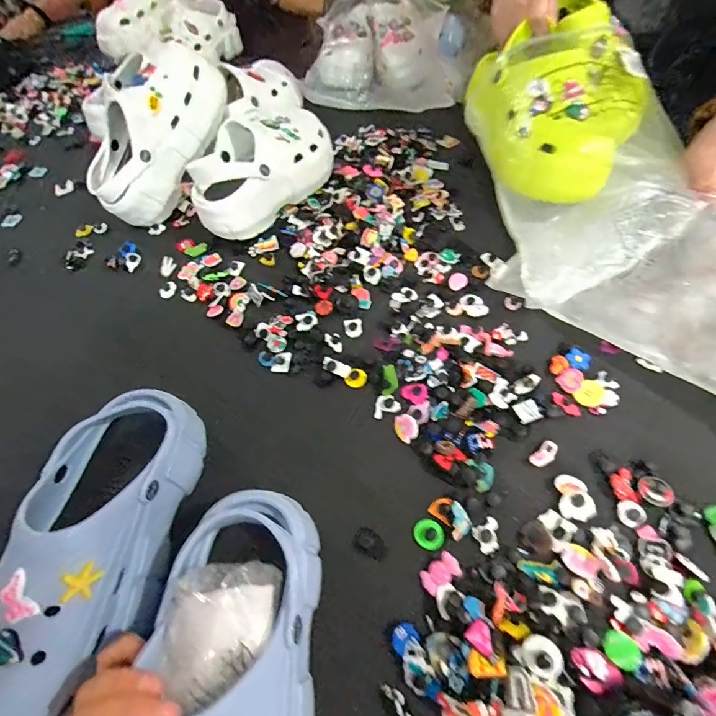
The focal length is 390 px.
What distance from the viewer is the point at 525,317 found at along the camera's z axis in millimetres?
481

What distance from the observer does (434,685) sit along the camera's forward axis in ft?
0.947

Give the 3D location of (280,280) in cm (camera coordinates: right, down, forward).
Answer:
(-10.5, -10.5, 53.2)

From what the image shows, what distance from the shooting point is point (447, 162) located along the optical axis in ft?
2.204

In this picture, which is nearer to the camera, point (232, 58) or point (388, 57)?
point (388, 57)

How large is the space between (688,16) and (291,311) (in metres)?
0.659

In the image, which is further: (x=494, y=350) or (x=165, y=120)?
(x=165, y=120)

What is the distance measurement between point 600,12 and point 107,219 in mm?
725

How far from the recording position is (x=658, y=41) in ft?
1.817

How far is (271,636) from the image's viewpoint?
0.814 ft

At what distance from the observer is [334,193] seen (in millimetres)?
627

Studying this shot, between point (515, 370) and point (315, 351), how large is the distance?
0.229 meters

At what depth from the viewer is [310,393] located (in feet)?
1.452

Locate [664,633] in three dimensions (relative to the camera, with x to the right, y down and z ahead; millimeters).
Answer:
(235, 211, 301)

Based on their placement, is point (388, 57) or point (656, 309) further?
point (388, 57)

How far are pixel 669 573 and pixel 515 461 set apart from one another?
140 mm

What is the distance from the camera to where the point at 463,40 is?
3.205 feet

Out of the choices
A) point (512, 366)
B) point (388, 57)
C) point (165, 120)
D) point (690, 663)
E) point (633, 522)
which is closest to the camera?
point (690, 663)

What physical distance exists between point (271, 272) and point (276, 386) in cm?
18.4

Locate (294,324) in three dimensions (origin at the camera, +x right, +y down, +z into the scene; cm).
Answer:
(-7.9, -4.2, 48.8)

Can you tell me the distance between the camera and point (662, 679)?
289mm

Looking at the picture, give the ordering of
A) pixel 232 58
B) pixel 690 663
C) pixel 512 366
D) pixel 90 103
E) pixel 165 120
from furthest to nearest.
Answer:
pixel 232 58
pixel 90 103
pixel 165 120
pixel 512 366
pixel 690 663

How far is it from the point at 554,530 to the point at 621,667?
9.7 cm
